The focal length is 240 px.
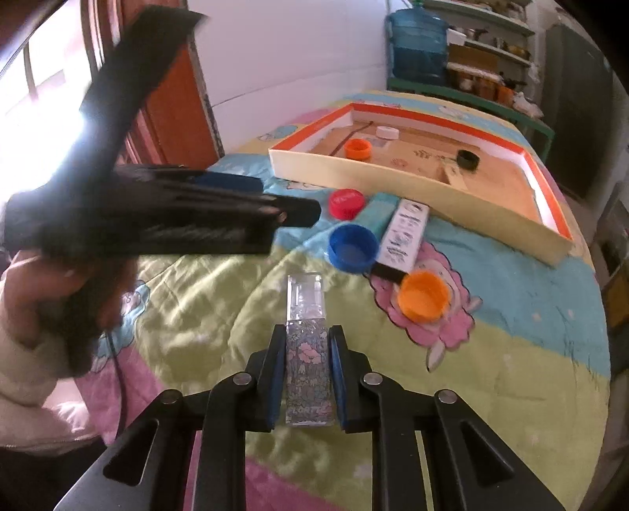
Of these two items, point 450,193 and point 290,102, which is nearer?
point 450,193

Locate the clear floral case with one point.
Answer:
[307, 350]

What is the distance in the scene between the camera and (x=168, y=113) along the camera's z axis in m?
0.21

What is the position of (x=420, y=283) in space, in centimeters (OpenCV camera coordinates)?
(6.5, 0.9, 13.3)

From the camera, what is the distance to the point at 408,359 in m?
0.11

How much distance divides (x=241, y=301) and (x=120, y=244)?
0.10 m

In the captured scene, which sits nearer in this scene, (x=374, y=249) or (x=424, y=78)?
(x=374, y=249)

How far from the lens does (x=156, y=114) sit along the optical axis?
0.20 meters

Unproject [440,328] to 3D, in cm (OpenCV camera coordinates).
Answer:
(7.5, 3.4, 12.2)

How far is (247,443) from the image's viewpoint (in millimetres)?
95

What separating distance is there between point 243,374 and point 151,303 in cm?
12.6

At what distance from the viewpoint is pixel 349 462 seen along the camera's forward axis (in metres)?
0.09

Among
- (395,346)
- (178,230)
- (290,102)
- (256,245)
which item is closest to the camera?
(178,230)

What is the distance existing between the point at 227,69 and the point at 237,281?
1.019 feet

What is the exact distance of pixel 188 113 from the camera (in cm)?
23.6

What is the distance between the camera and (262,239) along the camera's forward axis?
9.3 centimetres

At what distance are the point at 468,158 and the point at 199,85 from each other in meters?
0.35

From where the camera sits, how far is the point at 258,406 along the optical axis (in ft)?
0.22
